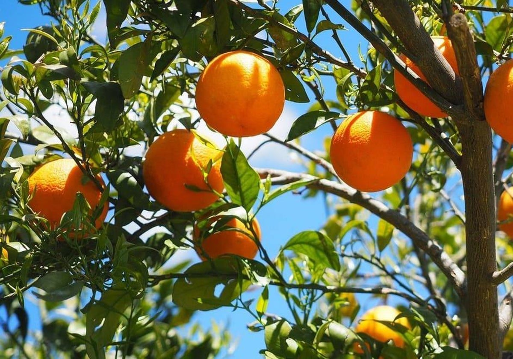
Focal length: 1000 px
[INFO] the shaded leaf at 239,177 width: 3.0 cm
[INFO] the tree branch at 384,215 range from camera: 99.8 cm
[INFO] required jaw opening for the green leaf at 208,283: 4.3 cm
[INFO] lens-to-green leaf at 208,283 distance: 91.5 cm
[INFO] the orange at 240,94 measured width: 6.9 cm
